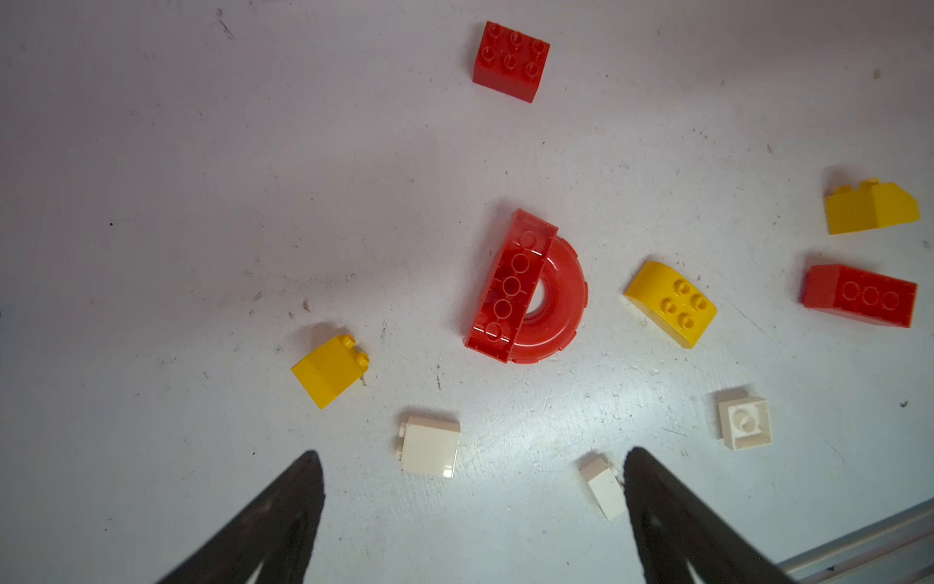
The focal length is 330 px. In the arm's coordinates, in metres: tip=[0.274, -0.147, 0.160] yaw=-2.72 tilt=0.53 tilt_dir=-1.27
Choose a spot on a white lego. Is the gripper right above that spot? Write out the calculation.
White lego: pixel (426, 453)
Where the gripper would land: (454, 371)
Gap right in the image ≈ -0.019 m
Gap up in the image ≈ -0.050 m
Image right, in the arm's axes = (cos(yaw), sin(yaw)) = (cos(-2.72), sin(-2.72)) = (-0.912, -0.409)
Image up, in the arm's axes = (-sin(yaw), cos(yaw)) = (0.409, -0.912)
Move = gap right × image right + gap up × image up = -0.019 × (-0.912, -0.409) + (-0.050) × (0.409, -0.912) = (-0.003, 0.053) m
New position = tip + move = (0.274, -0.147) + (-0.003, 0.053) = (0.271, -0.094) m
Length of the move = √((-0.003)² + 0.053²) = 0.053 m
Lined up (within 0.02 m)? 0.053 ≥ 0.02, so no
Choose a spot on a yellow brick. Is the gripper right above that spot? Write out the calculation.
Yellow brick: pixel (673, 302)
Where the gripper would land: (454, 371)
Gap right in the image ≈ 0.152 m
Gap up in the image ≈ 0.047 m
Image right, in the arm's axes = (cos(yaw), sin(yaw)) = (cos(-2.72), sin(-2.72)) = (-0.912, -0.409)
Image up, in the arm's axes = (-sin(yaw), cos(yaw)) = (0.409, -0.912)
Move = gap right × image right + gap up × image up = 0.152 × (-0.912, -0.409) + 0.047 × (0.409, -0.912) = (-0.119, -0.105) m
New position = tip + move = (0.274, -0.147) + (-0.119, -0.105) = (0.155, -0.252) m
Length of the move = √((-0.119)² + (-0.105)²) = 0.159 m
Lined up (within 0.02 m)? 0.159 ≥ 0.02, so no
